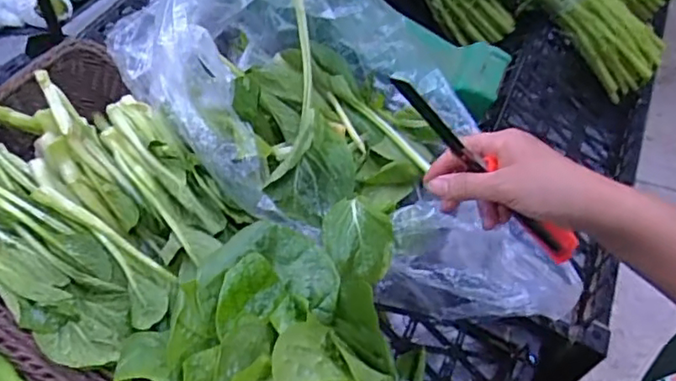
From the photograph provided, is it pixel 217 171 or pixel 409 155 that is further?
pixel 409 155

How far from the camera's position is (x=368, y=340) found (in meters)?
0.496

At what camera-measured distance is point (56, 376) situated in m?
0.496

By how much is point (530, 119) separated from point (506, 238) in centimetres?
24.8

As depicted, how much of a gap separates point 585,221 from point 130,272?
396 mm

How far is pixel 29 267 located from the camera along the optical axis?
1.774 feet

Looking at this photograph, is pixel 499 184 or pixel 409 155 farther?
pixel 409 155

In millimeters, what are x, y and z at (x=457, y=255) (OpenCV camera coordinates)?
(119, 64, 616)

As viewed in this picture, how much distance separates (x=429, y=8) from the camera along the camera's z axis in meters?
0.906

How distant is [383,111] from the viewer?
681 mm

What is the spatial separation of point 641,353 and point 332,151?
1.329 metres

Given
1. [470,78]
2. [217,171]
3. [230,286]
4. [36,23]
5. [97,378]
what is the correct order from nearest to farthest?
[230,286], [97,378], [217,171], [470,78], [36,23]

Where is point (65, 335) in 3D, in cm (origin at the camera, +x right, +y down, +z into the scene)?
(-23.3, 12.3, 51.0)

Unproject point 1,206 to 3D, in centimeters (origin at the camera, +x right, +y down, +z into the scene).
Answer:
(-31.1, 1.5, 54.4)

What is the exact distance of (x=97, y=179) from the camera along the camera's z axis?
0.576 meters

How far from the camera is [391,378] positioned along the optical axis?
0.461m

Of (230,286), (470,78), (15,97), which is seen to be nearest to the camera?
(230,286)

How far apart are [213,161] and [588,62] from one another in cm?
56.6

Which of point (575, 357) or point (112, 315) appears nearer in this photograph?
point (112, 315)

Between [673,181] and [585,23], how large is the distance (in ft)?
5.104

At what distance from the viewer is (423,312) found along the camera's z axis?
0.602 m

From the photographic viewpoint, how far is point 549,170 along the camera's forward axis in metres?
0.469

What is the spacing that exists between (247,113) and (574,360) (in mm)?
432
